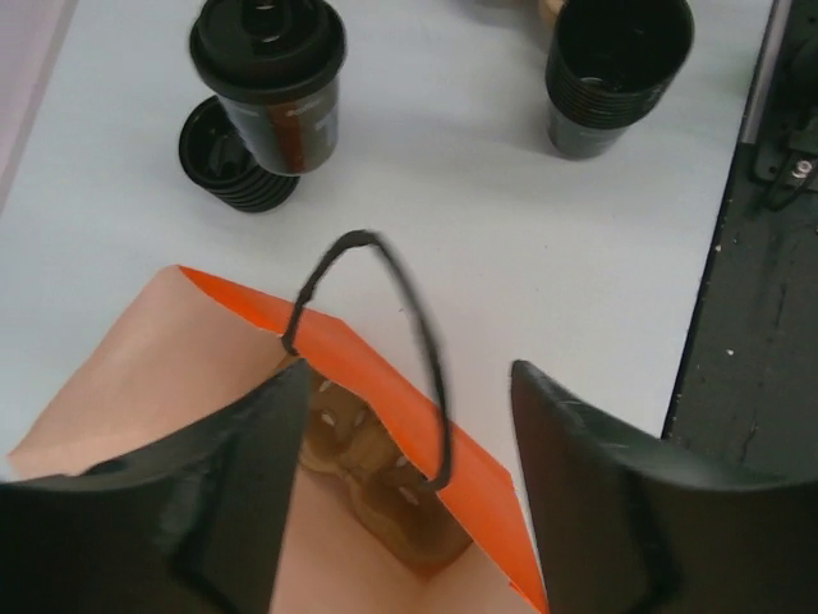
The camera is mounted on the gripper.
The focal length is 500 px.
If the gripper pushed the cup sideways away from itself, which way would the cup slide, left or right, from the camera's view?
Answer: left
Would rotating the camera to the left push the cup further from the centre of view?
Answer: no
